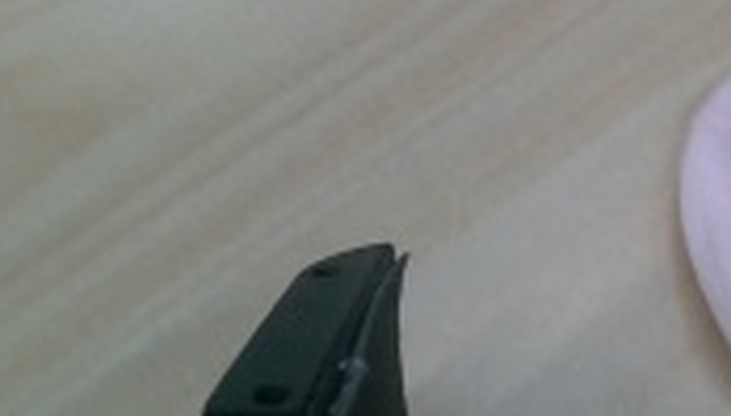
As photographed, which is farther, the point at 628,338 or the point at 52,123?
the point at 52,123

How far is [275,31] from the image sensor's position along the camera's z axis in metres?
0.159

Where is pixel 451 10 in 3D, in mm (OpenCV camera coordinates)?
(15, -34, 159)

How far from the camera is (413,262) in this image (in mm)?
136

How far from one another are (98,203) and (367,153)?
0.133 ft

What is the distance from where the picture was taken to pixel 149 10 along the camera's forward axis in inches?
6.44

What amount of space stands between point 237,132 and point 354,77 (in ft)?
0.068

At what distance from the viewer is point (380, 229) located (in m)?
0.140

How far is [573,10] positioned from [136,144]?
0.075 metres

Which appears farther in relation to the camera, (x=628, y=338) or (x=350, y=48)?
(x=350, y=48)

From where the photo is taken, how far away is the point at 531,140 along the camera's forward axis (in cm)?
14.5

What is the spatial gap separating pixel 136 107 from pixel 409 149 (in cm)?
4.4

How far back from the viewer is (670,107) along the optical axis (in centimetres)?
14.5

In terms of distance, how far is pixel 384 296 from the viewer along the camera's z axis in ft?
0.303

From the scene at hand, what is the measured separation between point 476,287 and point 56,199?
0.065 metres

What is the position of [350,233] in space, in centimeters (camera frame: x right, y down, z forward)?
(-0.2, 0.4, 14.0)

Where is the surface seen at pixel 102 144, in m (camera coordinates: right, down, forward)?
(-0.040, -0.009, 0.151)

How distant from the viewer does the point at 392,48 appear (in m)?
0.156

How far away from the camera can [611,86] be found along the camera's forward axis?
0.148 m

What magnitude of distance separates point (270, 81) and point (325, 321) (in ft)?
0.258
